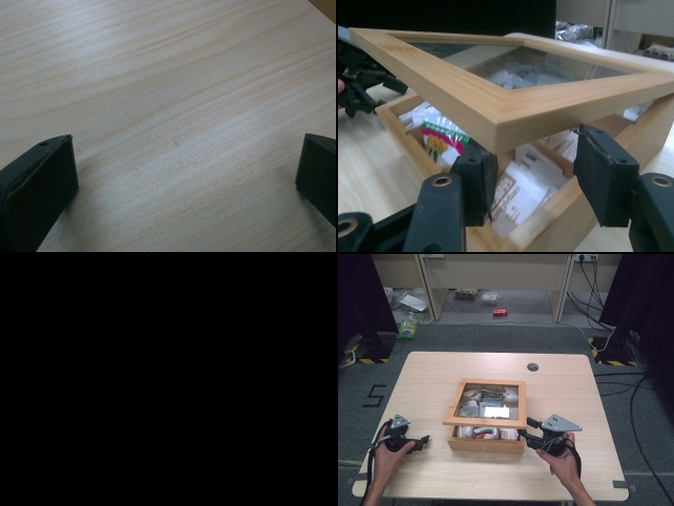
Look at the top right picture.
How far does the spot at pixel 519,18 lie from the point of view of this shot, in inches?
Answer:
About 47.8 inches.
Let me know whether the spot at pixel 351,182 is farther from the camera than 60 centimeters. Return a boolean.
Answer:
False
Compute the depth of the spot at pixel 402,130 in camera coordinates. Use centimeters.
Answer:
About 21.7 centimeters.
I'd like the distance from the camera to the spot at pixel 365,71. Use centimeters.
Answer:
About 38.9 centimeters.
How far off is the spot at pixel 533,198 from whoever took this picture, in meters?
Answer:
About 0.178 meters.
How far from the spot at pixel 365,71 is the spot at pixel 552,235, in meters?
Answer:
About 0.398 meters.
